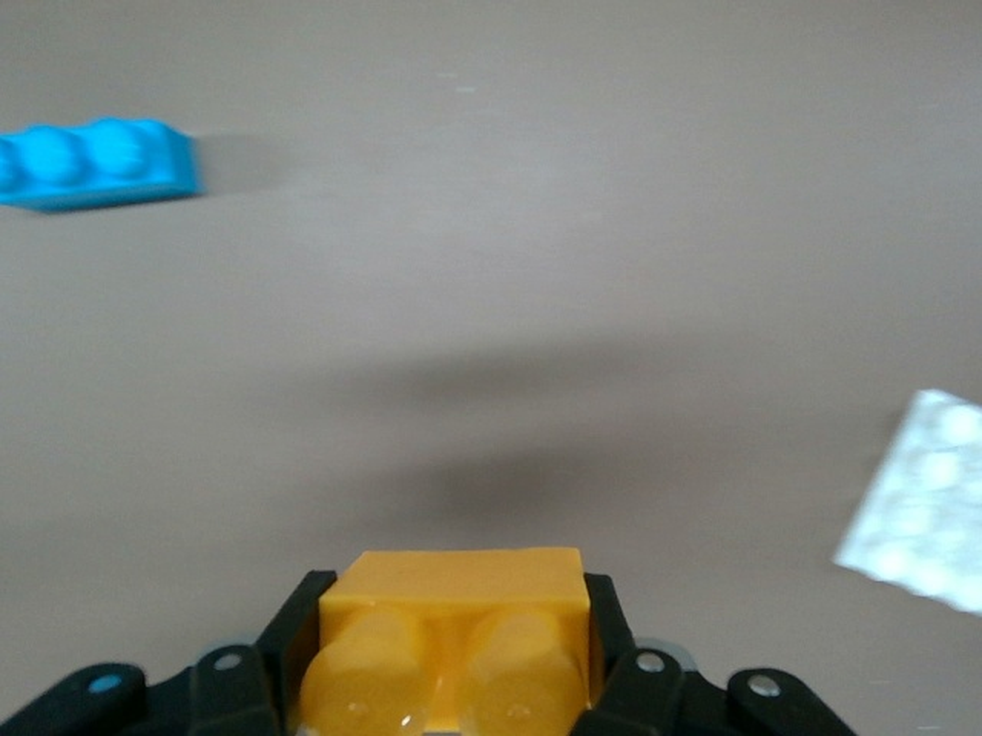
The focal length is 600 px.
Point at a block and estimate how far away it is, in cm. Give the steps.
Location: (468, 643)
Edge pixels: (321, 641), (588, 641)
Size in pixels = 588 - 321 = 267 px
Physical size ≈ 6.2 cm
Depth = focal length · physical size / size in pixels = 600 · 6.2 / 267 = 13.9 cm
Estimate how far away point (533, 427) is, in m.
0.37
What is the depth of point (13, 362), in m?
0.35
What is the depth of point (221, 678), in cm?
10.6
